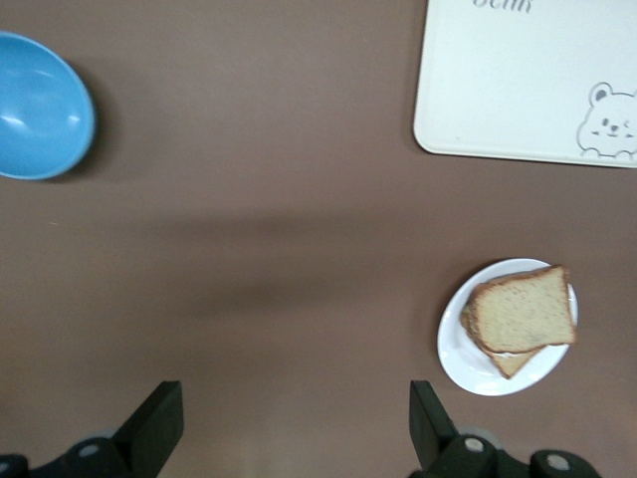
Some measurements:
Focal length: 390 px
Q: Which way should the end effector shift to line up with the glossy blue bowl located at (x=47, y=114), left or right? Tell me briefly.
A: Easy: left.
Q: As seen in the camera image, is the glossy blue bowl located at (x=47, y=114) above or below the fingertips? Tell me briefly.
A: In the camera image, the glossy blue bowl located at (x=47, y=114) is above the fingertips.
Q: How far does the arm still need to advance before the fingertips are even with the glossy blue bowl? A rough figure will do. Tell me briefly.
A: Close to 10 in.
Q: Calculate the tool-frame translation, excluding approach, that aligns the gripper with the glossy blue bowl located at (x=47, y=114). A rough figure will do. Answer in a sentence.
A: It's 11 in left and 7 in up in the gripper's frame.
